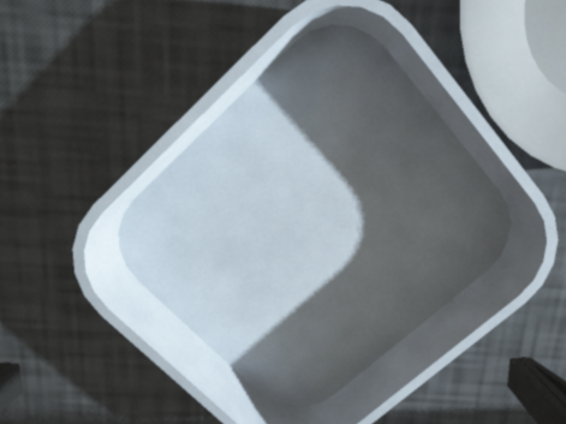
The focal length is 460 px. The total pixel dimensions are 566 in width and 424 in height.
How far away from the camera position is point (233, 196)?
0.781 ft

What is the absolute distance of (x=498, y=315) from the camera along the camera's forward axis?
0.204 metres

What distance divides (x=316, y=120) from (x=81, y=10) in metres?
0.119

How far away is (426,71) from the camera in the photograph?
0.193 metres

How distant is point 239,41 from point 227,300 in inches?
5.12

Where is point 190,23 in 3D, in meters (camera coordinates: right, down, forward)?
(-0.042, -0.087, 0.227)

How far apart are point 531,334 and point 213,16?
23.6 centimetres

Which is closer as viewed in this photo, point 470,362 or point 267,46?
point 267,46

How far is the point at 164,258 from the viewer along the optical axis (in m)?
0.246

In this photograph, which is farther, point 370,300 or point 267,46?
point 370,300

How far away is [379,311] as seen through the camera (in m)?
0.246

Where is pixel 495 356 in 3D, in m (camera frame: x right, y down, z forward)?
(0.122, 0.082, 0.251)

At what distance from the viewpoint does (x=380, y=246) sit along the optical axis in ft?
0.785

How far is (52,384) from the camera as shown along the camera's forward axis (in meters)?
0.266

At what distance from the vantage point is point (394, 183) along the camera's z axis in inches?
9.16

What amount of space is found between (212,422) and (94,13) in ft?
0.727
